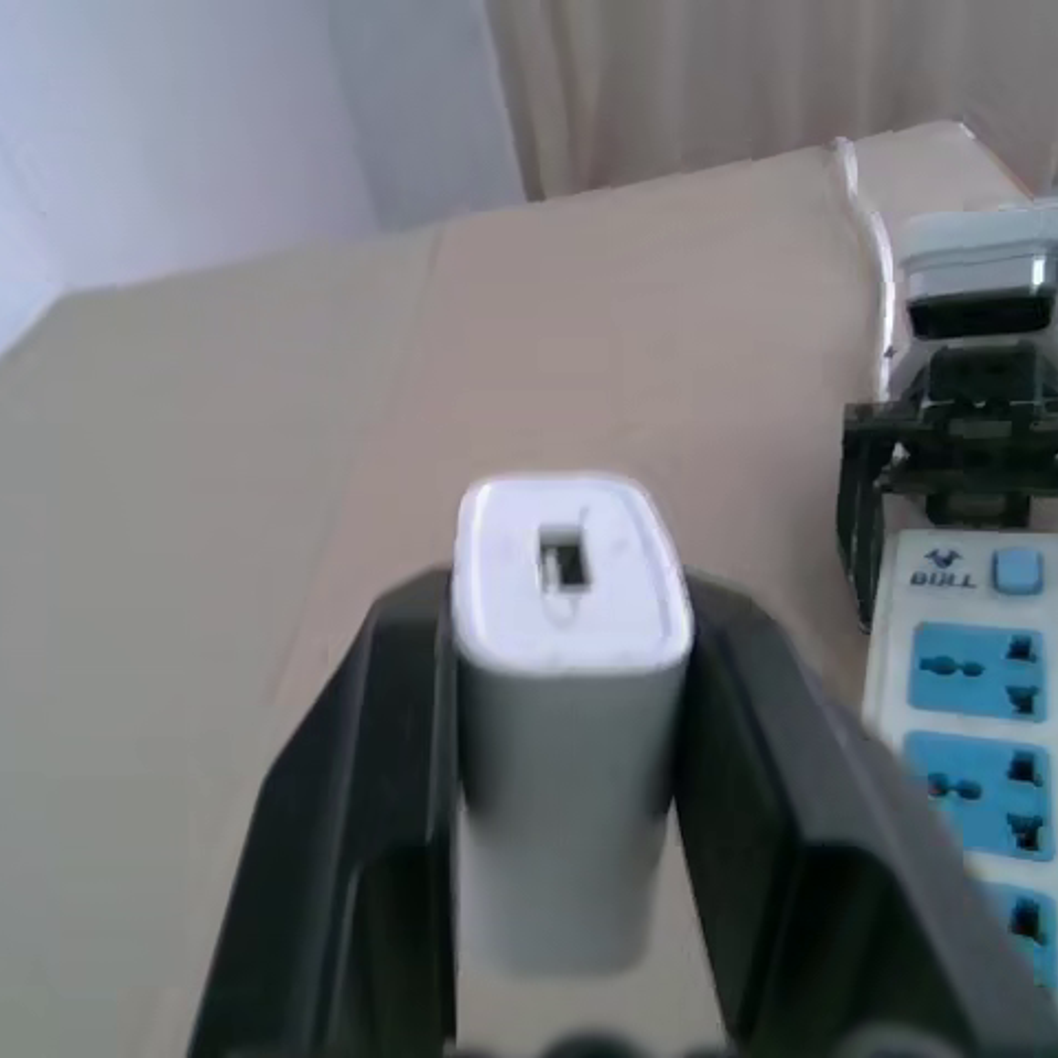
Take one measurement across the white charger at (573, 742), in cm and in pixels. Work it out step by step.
Physical size ≈ 5.6 cm
Opposite edges: (573, 474), (573, 975)
Size in pixels = 975 − 474 = 501 px
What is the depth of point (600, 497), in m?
0.095
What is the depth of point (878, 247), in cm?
50.8
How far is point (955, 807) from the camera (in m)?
0.213
